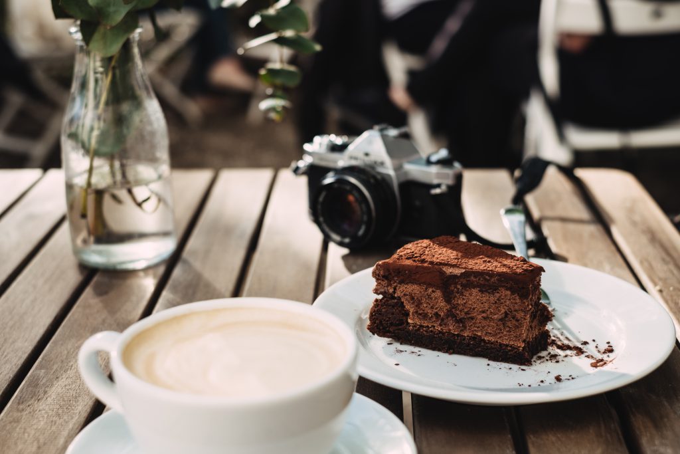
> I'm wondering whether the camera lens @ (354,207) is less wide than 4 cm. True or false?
False.
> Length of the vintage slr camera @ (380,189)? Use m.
0.129 m.
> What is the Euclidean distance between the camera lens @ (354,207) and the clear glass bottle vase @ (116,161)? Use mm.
Around 181 mm.
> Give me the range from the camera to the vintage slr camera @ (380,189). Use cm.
Its depth is about 92.0 cm.
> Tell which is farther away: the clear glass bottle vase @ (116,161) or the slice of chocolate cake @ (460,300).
The clear glass bottle vase, by depth.
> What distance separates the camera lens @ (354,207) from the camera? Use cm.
Its depth is about 92.0 cm.
